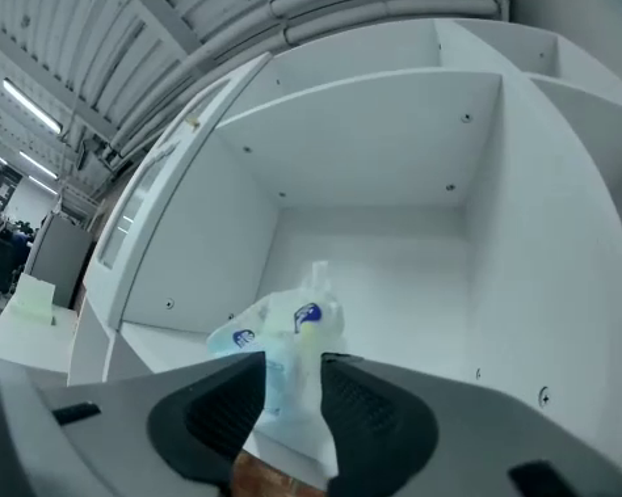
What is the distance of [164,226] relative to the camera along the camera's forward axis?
21.5 centimetres

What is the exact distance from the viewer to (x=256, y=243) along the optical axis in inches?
15.18

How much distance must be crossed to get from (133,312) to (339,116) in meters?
0.347

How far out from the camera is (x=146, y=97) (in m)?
0.980

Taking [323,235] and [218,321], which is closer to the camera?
[218,321]

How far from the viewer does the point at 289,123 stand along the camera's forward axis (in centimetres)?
24.6

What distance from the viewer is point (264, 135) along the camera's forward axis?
0.270m

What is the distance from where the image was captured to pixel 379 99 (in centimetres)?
19.0

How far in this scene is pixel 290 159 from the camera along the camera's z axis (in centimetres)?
30.8

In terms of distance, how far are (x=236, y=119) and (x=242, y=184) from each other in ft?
0.381

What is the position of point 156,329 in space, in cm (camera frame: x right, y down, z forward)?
(-19.0, 10.0, 19.2)

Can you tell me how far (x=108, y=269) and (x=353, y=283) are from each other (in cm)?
39.9

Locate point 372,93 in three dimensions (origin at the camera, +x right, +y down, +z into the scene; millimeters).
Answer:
(70, -171, 187)

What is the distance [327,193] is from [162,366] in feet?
1.173

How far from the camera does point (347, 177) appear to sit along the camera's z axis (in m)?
0.323

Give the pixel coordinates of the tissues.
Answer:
(291,332)

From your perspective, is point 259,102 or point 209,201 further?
point 259,102
